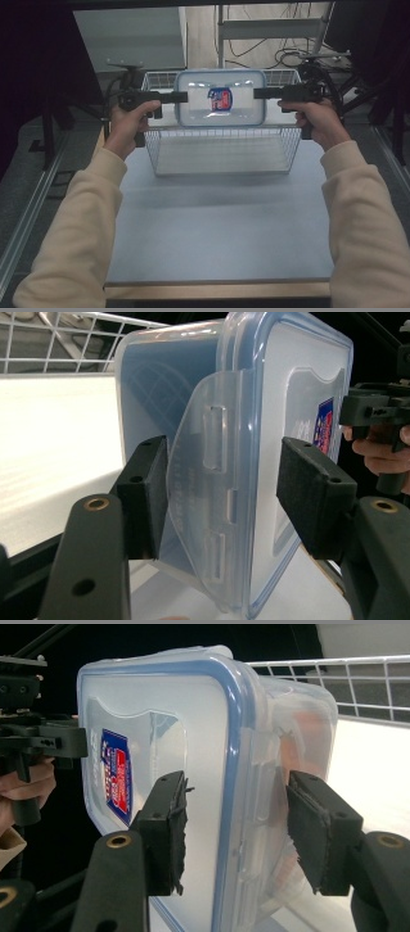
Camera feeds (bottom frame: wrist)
Along the camera's viewing axis, the spot at pixel (110, 759) is 8.3 in out.
The spot at pixel (115, 781) and the container located at (211, 753) sit about 5.4 in from each other.
The container located at (211, 753) has a depth from the camera of 3.6 in.
The spot at pixel (13, 696) is at a depth of 10.5 in.
The real-world distance between the spot at pixel (174, 742) and the spot at pixel (144, 831) is approximately 2.3 in.
In camera coordinates, the spot at pixel (144, 831) has a depth of 2.7 in.
The spot at pixel (115, 781) lies at roughly 8.2 in from the camera.
